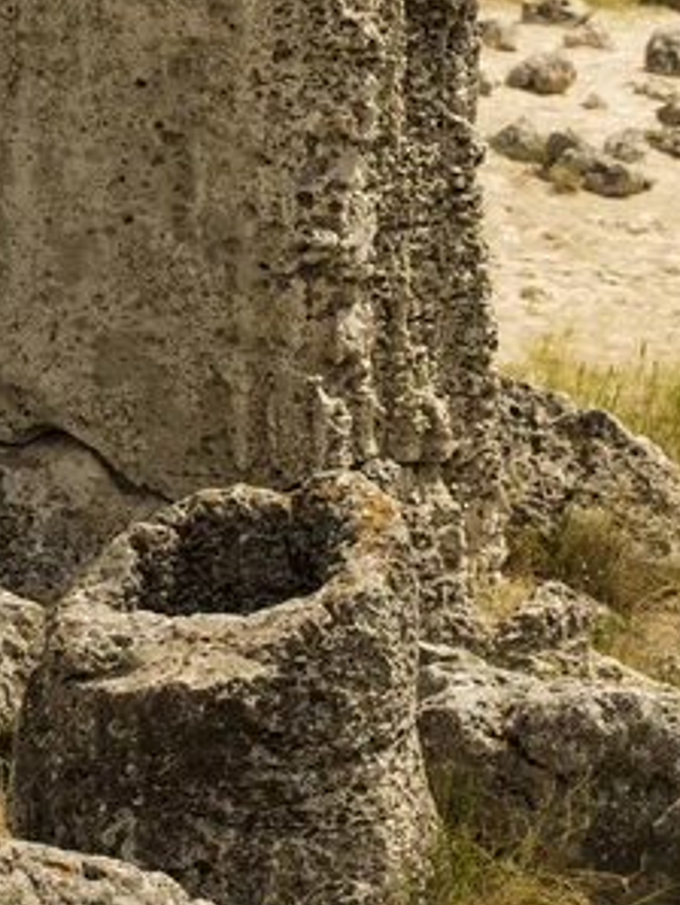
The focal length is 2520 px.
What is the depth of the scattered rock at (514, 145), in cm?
1311.7
